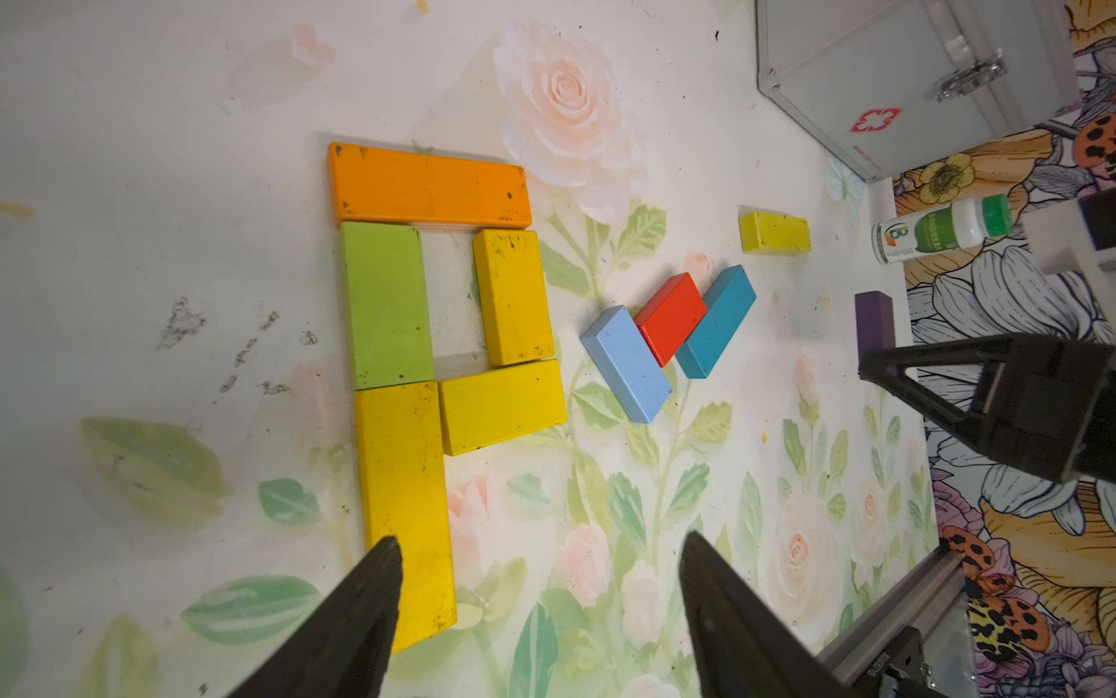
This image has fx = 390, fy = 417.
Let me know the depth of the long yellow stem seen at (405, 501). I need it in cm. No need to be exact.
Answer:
15 centimeters
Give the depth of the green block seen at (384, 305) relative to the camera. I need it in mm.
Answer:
153 millimeters
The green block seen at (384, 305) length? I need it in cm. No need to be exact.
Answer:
6 centimeters
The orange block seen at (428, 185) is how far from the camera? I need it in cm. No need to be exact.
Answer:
17 centimeters
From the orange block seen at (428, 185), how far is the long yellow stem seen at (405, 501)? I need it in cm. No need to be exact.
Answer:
12 centimeters
